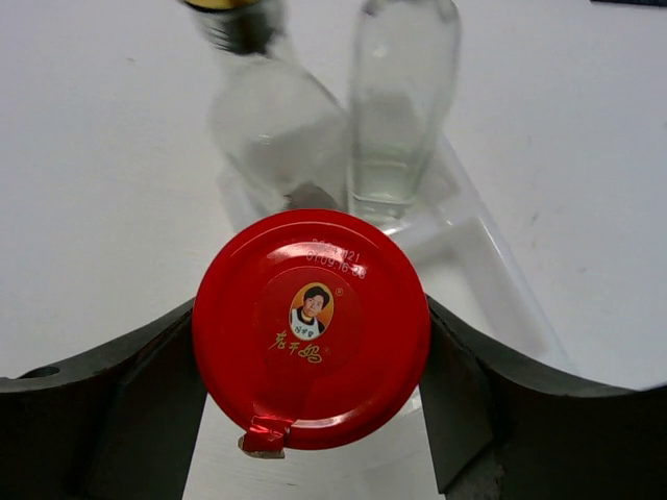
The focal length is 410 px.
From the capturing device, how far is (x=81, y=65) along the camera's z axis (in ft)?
1.422

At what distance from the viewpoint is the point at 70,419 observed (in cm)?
6.4

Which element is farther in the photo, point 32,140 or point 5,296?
point 32,140

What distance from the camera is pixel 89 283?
0.368m

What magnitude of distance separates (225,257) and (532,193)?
0.340m

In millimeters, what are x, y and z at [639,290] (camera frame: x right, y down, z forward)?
(261, 29, 345)

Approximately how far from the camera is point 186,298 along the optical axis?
0.360 metres

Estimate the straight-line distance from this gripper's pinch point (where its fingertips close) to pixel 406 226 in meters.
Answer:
0.153

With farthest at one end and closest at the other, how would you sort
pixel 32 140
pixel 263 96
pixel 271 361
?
pixel 32 140 → pixel 263 96 → pixel 271 361

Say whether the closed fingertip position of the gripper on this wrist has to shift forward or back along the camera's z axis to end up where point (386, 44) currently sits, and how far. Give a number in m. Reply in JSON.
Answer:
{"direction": "forward", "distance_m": 0.036}

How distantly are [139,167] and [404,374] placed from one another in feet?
1.238

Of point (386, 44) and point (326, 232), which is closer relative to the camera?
point (326, 232)

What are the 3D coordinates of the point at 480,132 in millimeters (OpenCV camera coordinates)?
(141, -119, 390)

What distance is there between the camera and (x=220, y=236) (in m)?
0.374

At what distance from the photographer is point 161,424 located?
0.320ft

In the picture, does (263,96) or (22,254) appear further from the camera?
(22,254)

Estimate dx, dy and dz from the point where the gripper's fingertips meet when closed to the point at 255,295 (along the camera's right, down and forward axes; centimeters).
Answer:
(-1.5, -0.6, -3.8)

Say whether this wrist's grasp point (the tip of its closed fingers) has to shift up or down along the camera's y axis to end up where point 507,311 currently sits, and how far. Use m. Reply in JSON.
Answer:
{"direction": "down", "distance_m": 0.022}

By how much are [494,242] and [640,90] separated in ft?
0.885

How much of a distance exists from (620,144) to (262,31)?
15.33 inches

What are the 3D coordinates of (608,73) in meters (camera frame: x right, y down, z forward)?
(0.274, -0.182, 0.402)

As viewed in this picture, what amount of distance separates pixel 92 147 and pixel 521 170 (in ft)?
1.376

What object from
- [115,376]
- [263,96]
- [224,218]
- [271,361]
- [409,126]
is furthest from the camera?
[224,218]

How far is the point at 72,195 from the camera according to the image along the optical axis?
393 mm

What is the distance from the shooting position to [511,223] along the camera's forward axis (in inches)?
14.37

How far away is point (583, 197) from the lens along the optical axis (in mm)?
369

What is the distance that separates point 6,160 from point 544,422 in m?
0.516
